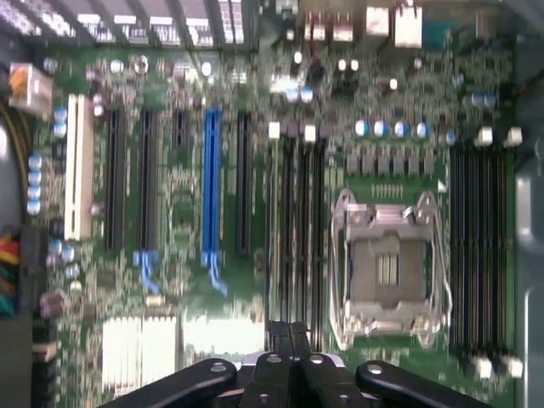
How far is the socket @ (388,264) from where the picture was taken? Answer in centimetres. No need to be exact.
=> Depth: 22 centimetres.
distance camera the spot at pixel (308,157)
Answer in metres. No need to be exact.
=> I'd estimate 0.22 metres.
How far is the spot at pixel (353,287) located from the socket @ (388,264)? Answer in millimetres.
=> 28 millimetres or so.
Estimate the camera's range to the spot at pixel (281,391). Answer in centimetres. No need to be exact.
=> Roughly 8 centimetres from the viewpoint.
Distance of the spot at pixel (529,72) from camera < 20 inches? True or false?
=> True.
